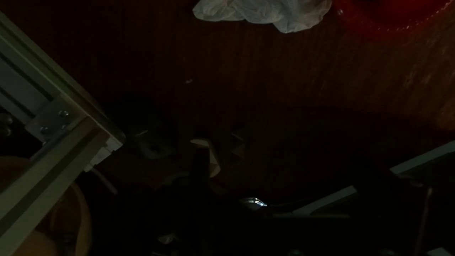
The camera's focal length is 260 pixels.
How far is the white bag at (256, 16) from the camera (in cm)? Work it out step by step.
Real size ≈ 15.8 cm
Endpoints: (195, 16), (322, 16)
Apparent size = 322 - 195 = 127 px
Depth = focal length × real size / apparent size = 260 × 15.8 / 127 = 32.3 cm
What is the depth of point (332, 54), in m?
0.348
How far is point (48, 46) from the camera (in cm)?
34.0
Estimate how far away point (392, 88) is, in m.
0.370
